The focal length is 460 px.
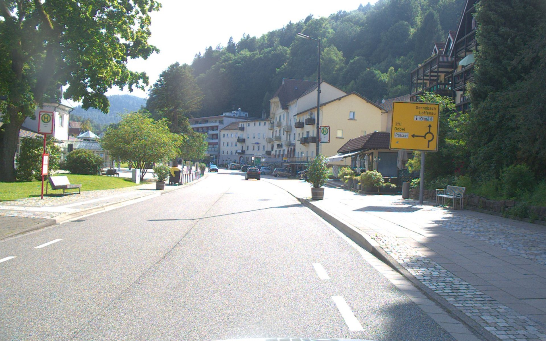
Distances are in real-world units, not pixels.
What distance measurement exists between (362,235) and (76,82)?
93.9 feet

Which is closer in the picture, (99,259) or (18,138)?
(99,259)

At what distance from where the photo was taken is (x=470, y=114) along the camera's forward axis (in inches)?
801

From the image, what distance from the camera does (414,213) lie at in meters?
14.5

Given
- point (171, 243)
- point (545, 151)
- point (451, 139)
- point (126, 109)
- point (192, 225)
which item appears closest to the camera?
point (171, 243)

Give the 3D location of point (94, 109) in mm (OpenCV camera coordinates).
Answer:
(-13507, -4090, 33829)

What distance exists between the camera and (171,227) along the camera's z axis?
11.8 m

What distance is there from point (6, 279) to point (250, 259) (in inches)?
140

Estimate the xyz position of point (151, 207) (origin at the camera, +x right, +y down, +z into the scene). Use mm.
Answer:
(-4878, 1467, 17739)

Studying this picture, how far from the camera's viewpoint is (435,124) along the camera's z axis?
1971 centimetres

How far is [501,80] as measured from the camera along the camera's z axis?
20646mm

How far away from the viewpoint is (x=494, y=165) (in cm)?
1819

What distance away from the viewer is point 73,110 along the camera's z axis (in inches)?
2509

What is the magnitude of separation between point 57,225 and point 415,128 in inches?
565

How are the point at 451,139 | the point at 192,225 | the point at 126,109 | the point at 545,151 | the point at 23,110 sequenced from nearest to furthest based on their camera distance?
the point at 192,225 → the point at 545,151 → the point at 451,139 → the point at 23,110 → the point at 126,109

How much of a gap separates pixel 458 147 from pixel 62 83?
2796 cm

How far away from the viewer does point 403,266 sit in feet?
23.6

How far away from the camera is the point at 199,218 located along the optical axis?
14150 millimetres

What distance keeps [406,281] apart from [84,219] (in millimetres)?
10079

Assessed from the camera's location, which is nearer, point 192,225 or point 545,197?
point 192,225

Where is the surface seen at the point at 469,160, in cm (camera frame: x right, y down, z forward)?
(866, -30, 2064)

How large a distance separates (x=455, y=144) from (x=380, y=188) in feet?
24.8

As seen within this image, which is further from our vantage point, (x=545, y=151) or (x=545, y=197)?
(x=545, y=151)
